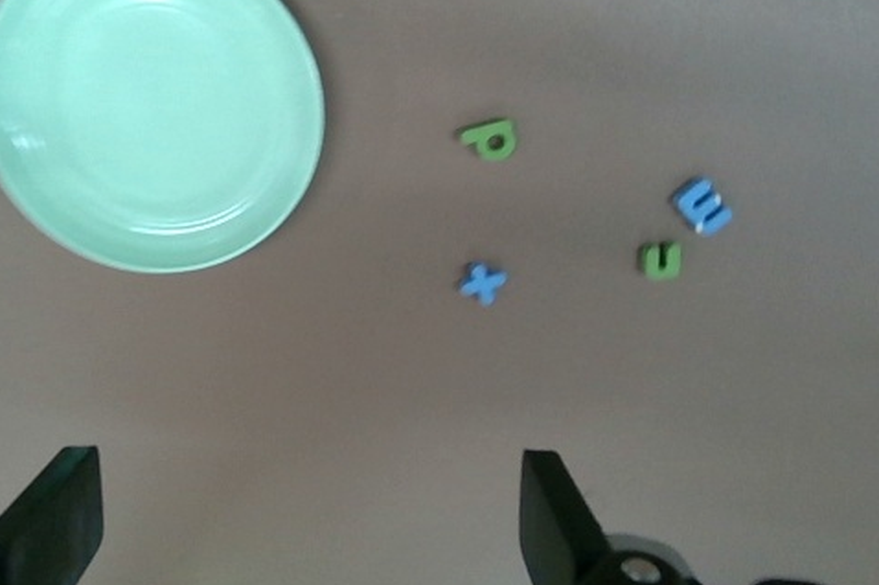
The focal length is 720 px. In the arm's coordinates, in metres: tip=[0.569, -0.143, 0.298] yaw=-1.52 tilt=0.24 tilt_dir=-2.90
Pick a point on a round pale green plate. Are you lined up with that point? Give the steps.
Round pale green plate: pixel (148, 92)
Spot straight below the gripper: (314, 175)
Error right in the picture ≈ -0.099 m
Error up in the picture ≈ 0.048 m
Picture right, in the arm's axes = (cos(yaw), sin(yaw)) = (cos(-1.52), sin(-1.52)) = (0.051, -0.999)
Picture up, in the arm's axes = (-sin(yaw), cos(yaw)) = (0.999, 0.051)
Move = error right × picture right + error up × picture up = -0.099 × (0.051, -0.999) + 0.048 × (0.999, 0.051) = (0.043, 0.101) m
Target = tip + move = (0.569, -0.143) + (0.043, 0.101) = (0.612, -0.042) m
Distance to move = √(0.043² + 0.101²) = 0.110 m
Lined up (within 0.02 m)? 0.110 ≥ 0.02, so no
